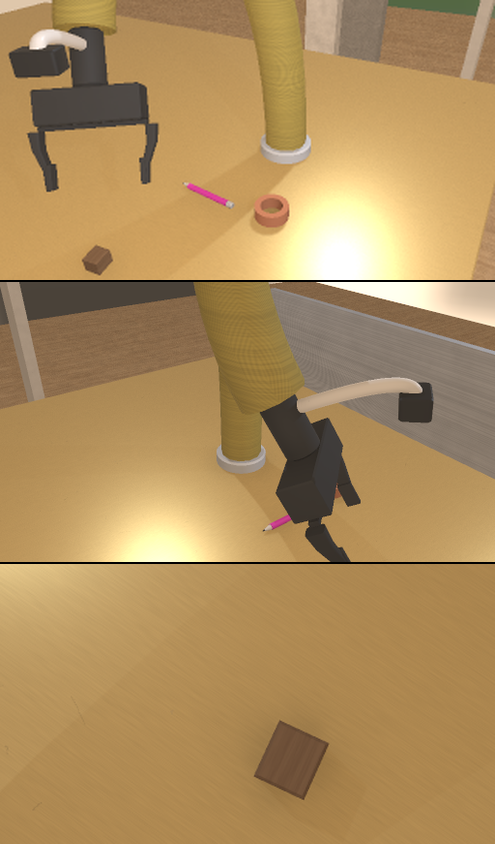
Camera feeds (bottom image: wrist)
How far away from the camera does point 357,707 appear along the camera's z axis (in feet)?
0.865

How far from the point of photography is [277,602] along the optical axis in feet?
0.882

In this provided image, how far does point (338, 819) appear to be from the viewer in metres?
0.260

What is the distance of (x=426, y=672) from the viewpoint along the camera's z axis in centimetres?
26.4

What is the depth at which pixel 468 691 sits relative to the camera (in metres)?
0.263

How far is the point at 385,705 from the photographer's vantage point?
0.865ft

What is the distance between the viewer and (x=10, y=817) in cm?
26.4
